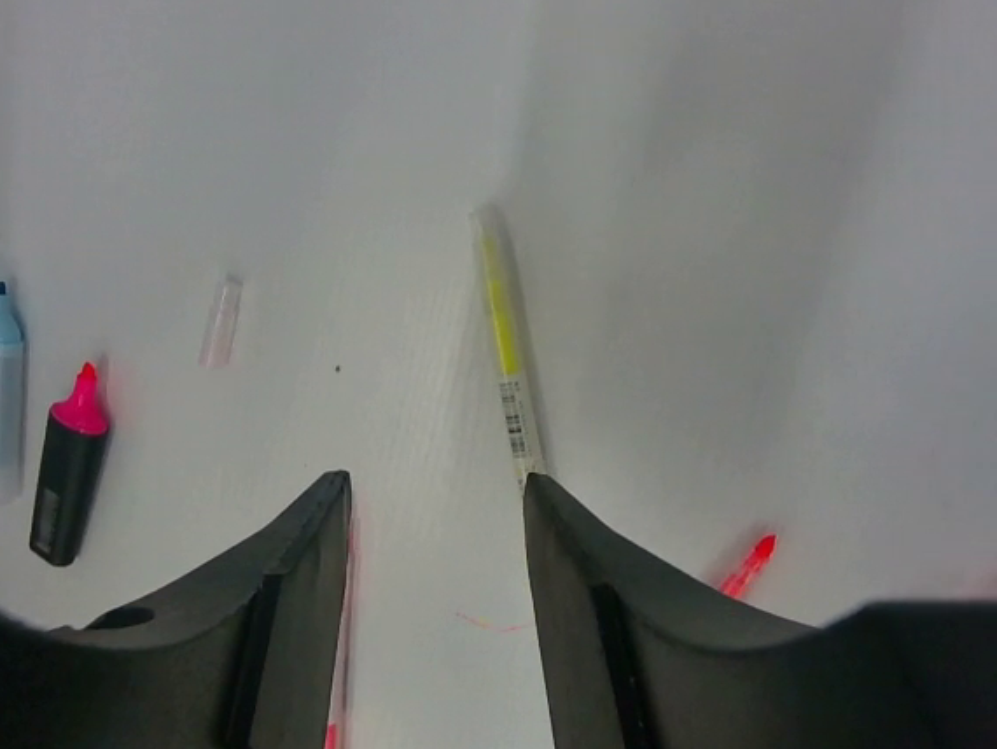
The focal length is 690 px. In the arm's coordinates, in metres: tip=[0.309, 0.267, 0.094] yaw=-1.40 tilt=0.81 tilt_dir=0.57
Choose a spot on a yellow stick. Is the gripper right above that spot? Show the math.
Yellow stick: pixel (502, 347)
Going straight down, the gripper lands at: (531, 429)
Error right in the picture ≈ -0.010 m
Error up in the picture ≈ 0.026 m
Picture right, in the arm's axes = (cos(yaw), sin(yaw)) = (cos(-1.40), sin(-1.40)) = (0.170, -0.985)
Picture up, in the arm's axes = (-sin(yaw), cos(yaw)) = (0.985, 0.170)
Move = error right · picture right + error up · picture up = -0.010 · (0.170, -0.985) + 0.026 · (0.985, 0.170) = (0.024, 0.014) m
New position = tip + move = (0.309, 0.267) + (0.024, 0.014) = (0.333, 0.281) m
Distance to move = √(0.024² + 0.014²) = 0.028 m
Lined up (within 0.02 m)? 0.028 ≥ 0.02, so no
